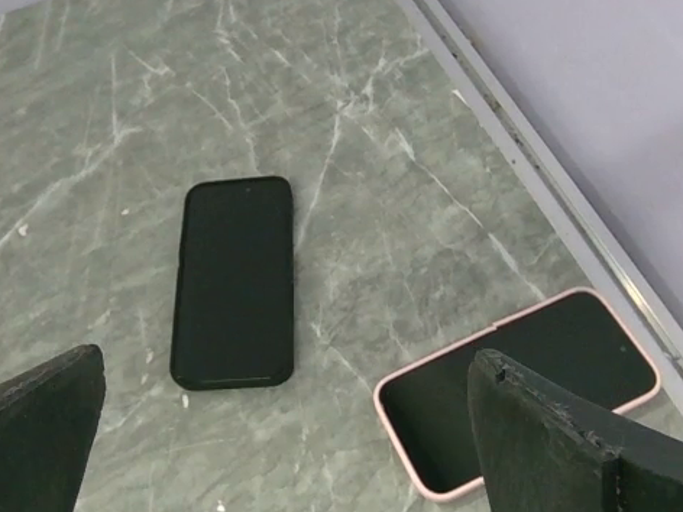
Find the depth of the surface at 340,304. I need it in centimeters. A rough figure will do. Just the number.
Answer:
40
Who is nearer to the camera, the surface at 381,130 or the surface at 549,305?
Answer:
surface at 549,305
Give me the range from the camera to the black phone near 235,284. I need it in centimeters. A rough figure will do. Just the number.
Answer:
40
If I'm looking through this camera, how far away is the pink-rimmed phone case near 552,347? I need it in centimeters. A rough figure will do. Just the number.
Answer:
37
